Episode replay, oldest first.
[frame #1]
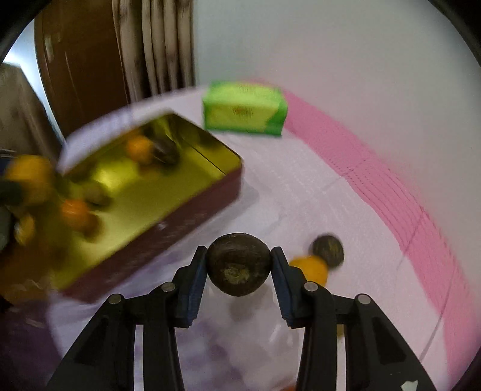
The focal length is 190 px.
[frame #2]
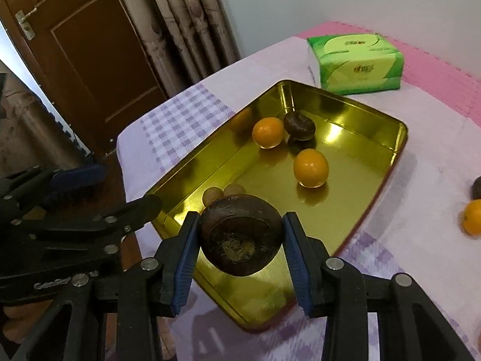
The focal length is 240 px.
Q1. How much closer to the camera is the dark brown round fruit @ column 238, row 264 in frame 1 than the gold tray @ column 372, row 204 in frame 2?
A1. 0.059 m

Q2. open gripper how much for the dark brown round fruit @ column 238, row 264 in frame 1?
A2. 0.039 m

